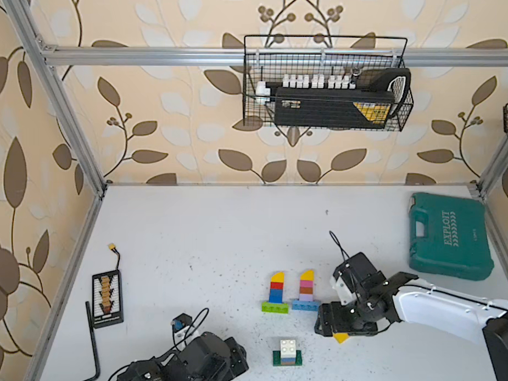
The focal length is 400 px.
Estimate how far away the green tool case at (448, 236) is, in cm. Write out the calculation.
Edge pixels: (408, 233), (489, 239)
Real size ~ 21.3 cm
Size in pixels = sqrt((489 - 408)**2 + (239 - 233)**2) = 81 px
Depth = focal length * real size / size in pixels = 400 * 21.3 / 81 = 105.2 cm
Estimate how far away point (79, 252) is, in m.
1.140
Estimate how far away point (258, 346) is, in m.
0.914
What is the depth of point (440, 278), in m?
1.017
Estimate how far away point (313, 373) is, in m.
0.874
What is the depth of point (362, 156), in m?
1.185
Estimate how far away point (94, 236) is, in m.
1.134
